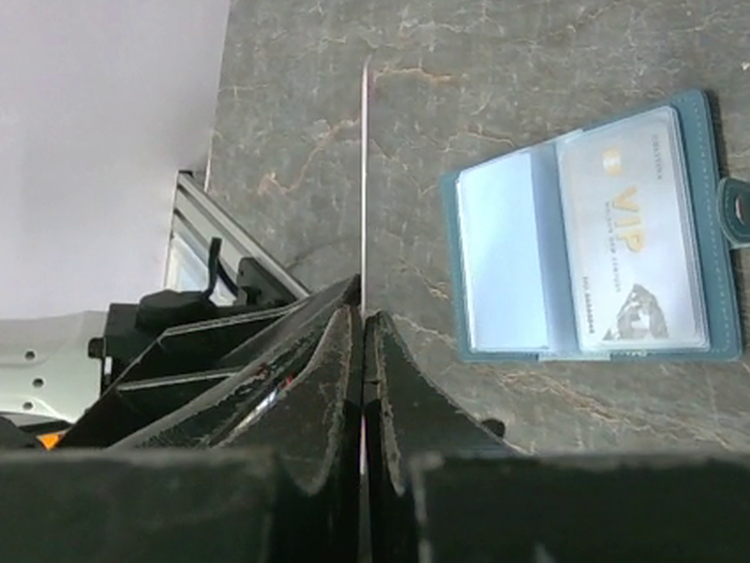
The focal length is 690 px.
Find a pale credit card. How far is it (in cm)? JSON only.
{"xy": [629, 217], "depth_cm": 28.6}
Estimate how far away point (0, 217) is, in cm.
69.3
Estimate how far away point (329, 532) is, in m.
0.05
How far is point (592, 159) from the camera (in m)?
0.30
